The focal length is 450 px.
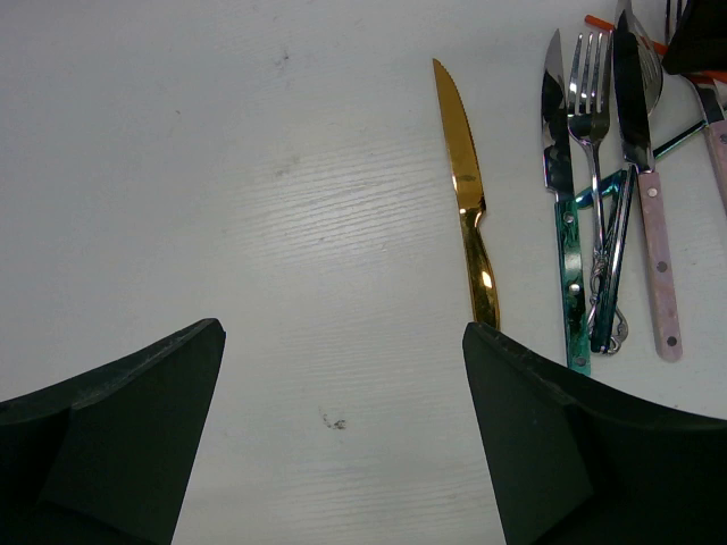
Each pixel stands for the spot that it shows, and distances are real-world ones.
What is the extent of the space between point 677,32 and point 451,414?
0.263 meters

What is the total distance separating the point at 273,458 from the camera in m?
0.310

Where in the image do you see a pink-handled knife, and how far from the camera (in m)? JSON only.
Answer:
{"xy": [650, 193], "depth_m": 0.277}

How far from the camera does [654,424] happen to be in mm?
61

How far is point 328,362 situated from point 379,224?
10.3 centimetres

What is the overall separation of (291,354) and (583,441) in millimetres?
258

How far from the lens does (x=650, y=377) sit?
0.895 feet

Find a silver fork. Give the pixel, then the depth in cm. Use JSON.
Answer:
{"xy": [591, 114], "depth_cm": 29.0}

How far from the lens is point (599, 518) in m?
0.070

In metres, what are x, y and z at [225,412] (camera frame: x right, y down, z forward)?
(-0.096, 0.096, 0.319)

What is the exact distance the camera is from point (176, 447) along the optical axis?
114 millimetres

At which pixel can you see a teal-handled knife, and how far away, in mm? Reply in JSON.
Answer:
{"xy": [565, 216], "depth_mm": 286}

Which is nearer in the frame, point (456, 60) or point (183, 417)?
point (183, 417)

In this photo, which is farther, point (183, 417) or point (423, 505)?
point (423, 505)

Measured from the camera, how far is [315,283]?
31.6 cm

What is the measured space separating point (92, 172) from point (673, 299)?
432 mm

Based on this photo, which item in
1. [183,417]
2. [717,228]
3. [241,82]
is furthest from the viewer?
[241,82]

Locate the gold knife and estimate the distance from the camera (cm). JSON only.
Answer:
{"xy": [468, 216], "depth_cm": 30.0}

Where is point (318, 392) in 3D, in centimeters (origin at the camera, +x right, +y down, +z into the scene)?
(-2.8, 7.8, 30.9)

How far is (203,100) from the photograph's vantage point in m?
0.345

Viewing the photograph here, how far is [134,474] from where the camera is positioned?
0.094 m
